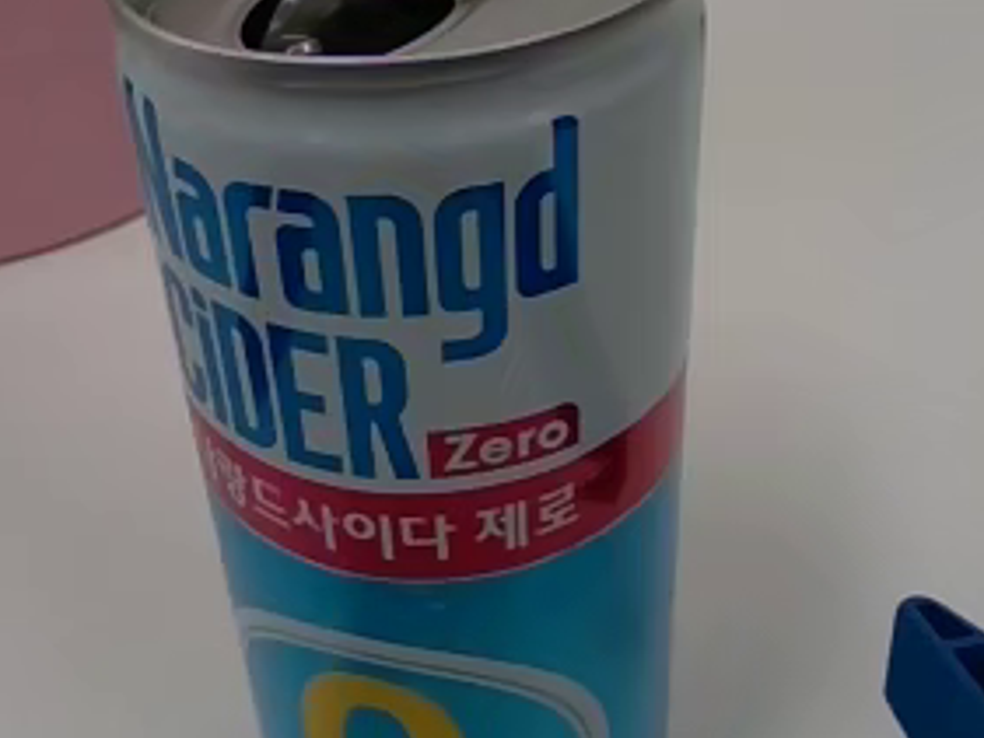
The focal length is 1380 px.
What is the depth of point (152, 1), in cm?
12.4
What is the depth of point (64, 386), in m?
0.284
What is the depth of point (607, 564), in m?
0.135
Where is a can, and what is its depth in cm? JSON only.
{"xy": [421, 204], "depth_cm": 10.6}
